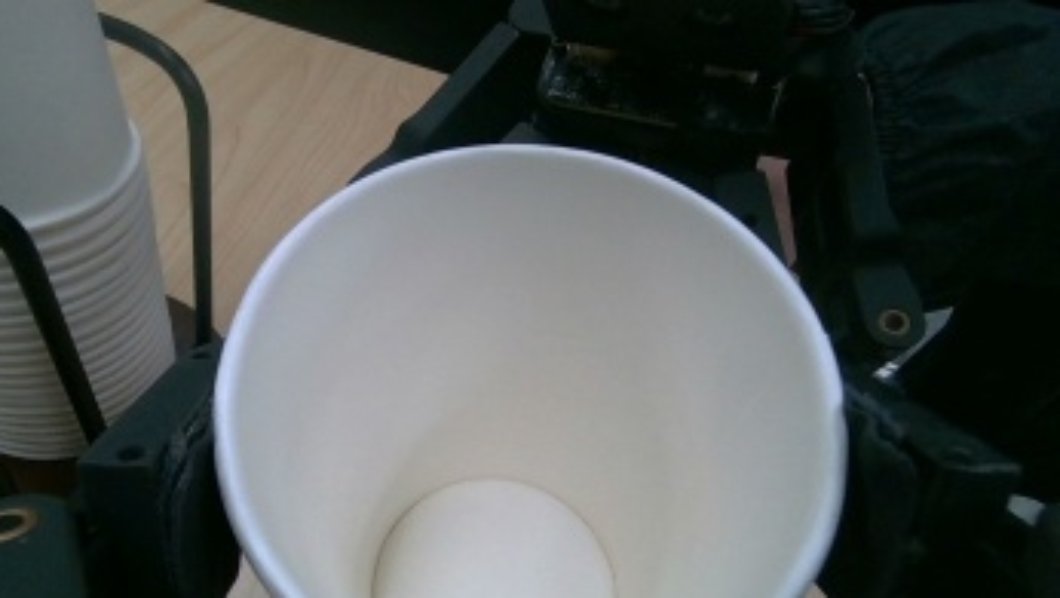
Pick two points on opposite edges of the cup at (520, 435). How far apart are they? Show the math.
True span: about 7.1 cm
Endpoints: (219, 435), (844, 435)
Span in pixels = 844 - 219 = 625 px
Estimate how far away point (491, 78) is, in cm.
15.3
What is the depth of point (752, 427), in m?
0.09
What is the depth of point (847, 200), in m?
0.13
